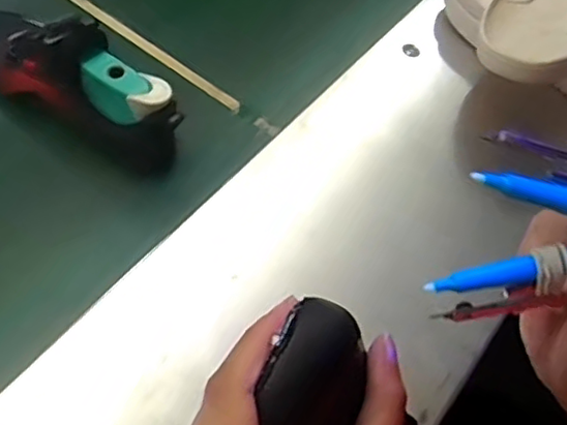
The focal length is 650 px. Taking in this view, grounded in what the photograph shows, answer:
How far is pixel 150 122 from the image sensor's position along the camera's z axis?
19.98 inches

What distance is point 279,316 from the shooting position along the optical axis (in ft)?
0.770

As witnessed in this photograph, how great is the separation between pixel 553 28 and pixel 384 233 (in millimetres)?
234

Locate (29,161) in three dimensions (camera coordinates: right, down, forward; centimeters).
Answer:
(-21.4, -4.3, 55.3)

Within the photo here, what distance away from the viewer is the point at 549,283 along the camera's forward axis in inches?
9.22

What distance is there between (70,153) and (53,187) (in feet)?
0.107

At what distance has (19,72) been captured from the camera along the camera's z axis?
54.7 centimetres

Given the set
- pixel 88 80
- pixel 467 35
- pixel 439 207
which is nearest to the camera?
pixel 88 80

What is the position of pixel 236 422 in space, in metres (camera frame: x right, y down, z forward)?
(-0.015, 0.065, 0.211)

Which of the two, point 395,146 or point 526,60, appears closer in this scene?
point 526,60

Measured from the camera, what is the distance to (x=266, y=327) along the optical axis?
23.3cm

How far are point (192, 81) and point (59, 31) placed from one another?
0.149 metres

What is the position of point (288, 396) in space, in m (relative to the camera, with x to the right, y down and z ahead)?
(0.002, 0.061, 0.224)

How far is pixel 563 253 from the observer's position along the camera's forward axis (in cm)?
23.7

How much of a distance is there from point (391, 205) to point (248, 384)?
0.359m

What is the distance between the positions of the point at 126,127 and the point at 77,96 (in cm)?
5.0

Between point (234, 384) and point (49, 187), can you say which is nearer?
point (234, 384)

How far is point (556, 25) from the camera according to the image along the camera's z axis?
1.829 feet

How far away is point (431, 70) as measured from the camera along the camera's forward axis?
0.630m

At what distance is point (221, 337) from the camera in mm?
461

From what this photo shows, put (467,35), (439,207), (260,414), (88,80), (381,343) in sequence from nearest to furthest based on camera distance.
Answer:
(260,414)
(381,343)
(88,80)
(439,207)
(467,35)

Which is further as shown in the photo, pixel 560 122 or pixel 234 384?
pixel 560 122

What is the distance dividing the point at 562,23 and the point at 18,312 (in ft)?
1.654
